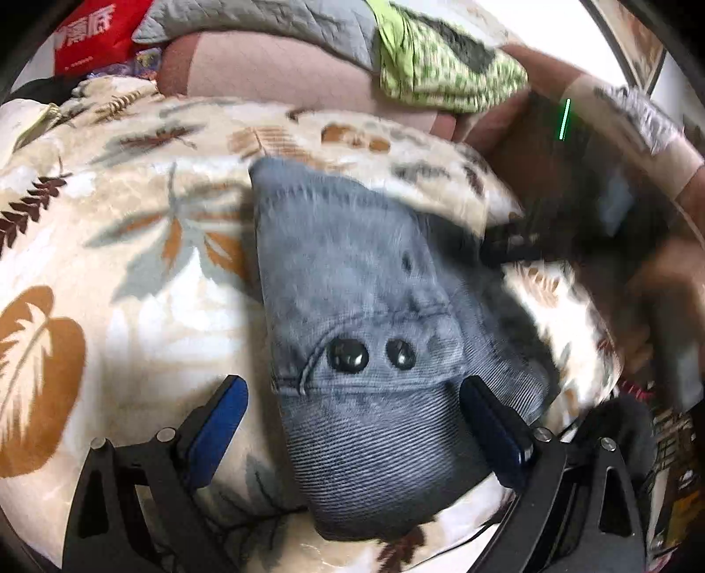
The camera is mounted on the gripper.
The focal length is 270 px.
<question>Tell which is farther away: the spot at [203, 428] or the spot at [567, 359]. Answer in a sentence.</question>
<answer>For the spot at [203, 428] versus the spot at [567, 359], the deeper object is the spot at [567, 359].</answer>
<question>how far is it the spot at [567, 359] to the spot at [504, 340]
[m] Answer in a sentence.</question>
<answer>The direct distance between the spot at [567, 359] and the spot at [504, 340] works out to 0.188 meters.</answer>
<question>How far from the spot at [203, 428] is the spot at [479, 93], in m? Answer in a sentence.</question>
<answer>The real-world distance between the spot at [479, 93] and the spot at [203, 428] is approximately 0.834 meters.</answer>
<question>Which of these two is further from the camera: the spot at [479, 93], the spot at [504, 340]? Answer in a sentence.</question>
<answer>Of the spot at [479, 93] and the spot at [504, 340], the camera is farther from the spot at [479, 93].</answer>
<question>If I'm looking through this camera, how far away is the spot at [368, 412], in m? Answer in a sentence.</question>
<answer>The spot at [368, 412] has a depth from the camera of 0.091 meters.</answer>
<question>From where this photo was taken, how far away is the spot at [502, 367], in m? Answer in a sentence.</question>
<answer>The camera sees the spot at [502, 367] at a depth of 0.134 meters.</answer>
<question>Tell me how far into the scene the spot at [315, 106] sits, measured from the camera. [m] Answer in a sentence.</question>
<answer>Seen from the camera, the spot at [315, 106] lies at a depth of 0.490 meters.</answer>
